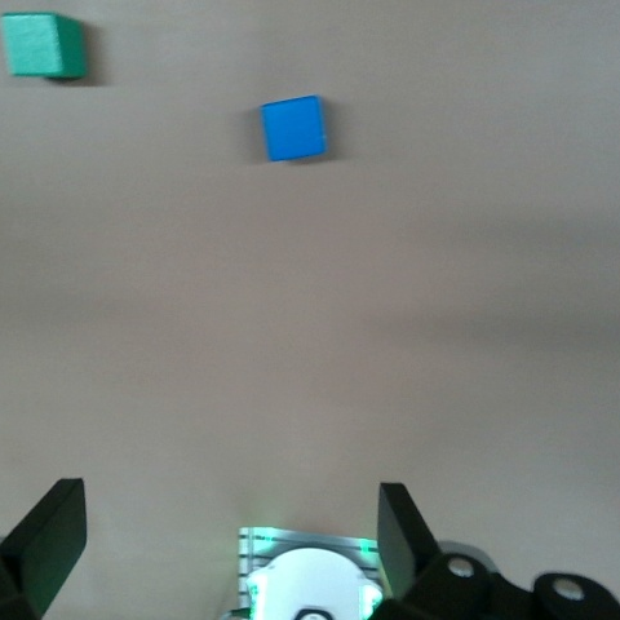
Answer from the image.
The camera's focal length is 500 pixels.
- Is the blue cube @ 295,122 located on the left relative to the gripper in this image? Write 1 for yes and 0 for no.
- 0
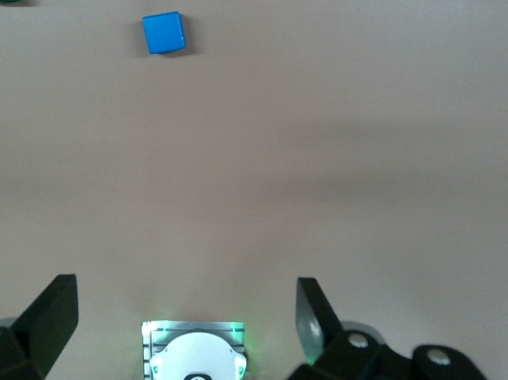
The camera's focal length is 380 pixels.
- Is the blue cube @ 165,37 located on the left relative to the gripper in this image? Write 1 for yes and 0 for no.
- 1
